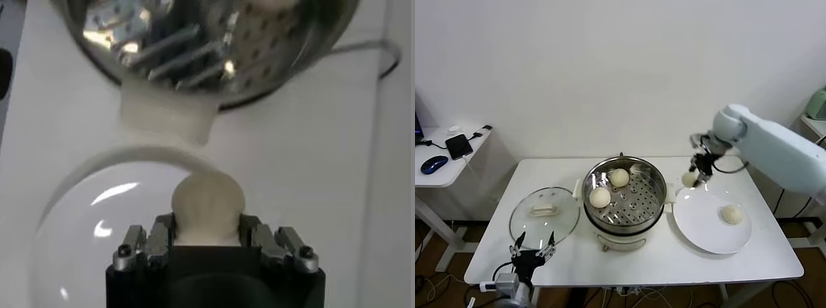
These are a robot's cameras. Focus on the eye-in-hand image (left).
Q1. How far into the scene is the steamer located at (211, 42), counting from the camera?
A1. approximately 0.293 meters

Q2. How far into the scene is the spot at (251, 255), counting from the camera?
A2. approximately 0.156 meters

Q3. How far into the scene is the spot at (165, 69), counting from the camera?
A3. approximately 0.285 meters

